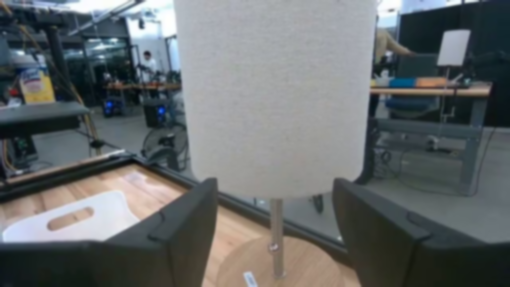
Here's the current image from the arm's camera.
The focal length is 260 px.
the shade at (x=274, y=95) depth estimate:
178 mm
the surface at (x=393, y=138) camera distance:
2762 mm
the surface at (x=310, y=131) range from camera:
184 mm
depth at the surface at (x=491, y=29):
2308 mm
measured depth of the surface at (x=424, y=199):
1836 mm
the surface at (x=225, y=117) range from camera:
189 mm
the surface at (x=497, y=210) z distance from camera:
1656 mm
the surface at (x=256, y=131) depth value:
186 mm
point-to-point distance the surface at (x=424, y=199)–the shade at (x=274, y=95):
2094 mm
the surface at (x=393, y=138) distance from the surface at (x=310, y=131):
2963 mm
